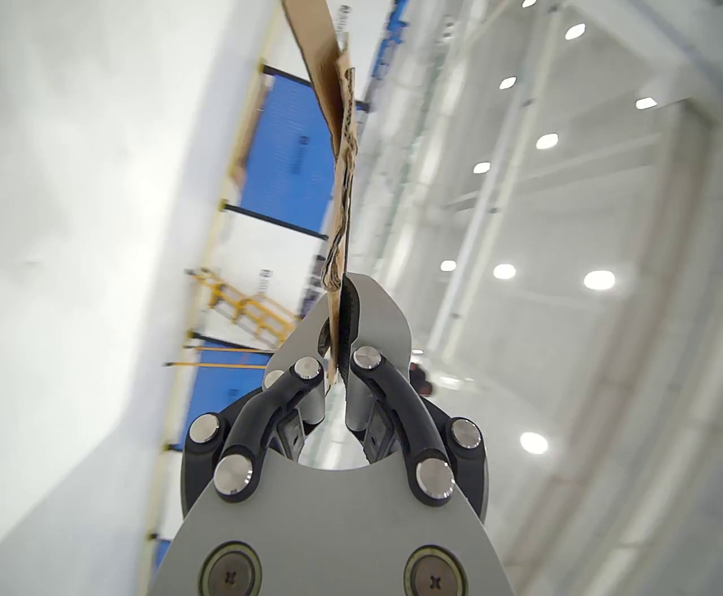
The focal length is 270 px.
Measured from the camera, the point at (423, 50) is 14.9 ft away.
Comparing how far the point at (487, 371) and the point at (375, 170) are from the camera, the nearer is the point at (487, 371).
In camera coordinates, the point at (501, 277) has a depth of 14.1 ft.
